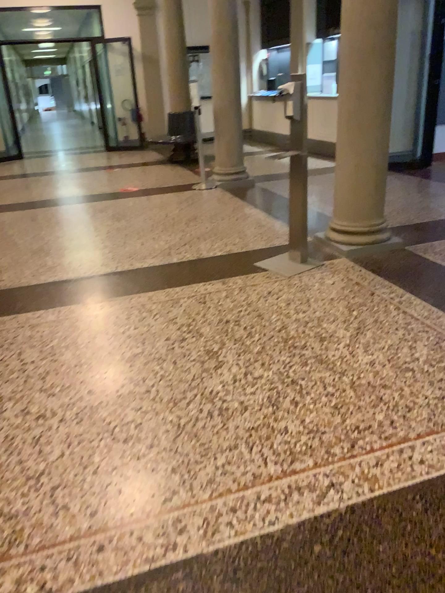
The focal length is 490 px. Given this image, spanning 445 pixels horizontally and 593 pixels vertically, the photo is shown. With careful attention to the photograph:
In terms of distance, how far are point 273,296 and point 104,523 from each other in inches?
77.9

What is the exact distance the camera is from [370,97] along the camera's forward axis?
140 inches

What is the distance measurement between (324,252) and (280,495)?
8.42ft

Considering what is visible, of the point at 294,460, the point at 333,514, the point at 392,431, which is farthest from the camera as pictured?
the point at 392,431

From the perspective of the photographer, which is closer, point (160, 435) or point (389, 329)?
point (160, 435)

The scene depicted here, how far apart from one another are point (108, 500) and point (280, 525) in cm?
60

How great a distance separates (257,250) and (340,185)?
84cm

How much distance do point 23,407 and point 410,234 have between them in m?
3.36

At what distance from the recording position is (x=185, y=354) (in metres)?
2.66

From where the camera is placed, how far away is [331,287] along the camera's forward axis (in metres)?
3.41

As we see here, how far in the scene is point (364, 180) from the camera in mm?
3793

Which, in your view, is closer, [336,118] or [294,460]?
[294,460]

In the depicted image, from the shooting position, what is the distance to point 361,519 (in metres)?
1.60

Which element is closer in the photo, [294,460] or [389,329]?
[294,460]

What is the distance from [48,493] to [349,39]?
136 inches

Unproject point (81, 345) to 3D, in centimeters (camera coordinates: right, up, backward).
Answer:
(-81, -32, -284)

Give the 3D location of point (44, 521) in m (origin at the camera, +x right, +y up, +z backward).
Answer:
(-0.60, -0.78, -1.67)

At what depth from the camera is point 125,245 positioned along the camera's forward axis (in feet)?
14.8

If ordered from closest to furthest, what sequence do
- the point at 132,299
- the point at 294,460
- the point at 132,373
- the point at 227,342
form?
the point at 294,460 → the point at 132,373 → the point at 227,342 → the point at 132,299

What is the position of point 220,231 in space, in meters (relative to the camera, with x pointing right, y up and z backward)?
(-0.01, 0.55, -4.67)

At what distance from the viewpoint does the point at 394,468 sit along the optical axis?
5.90 ft

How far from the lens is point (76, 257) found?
430 cm

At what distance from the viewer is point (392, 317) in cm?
294
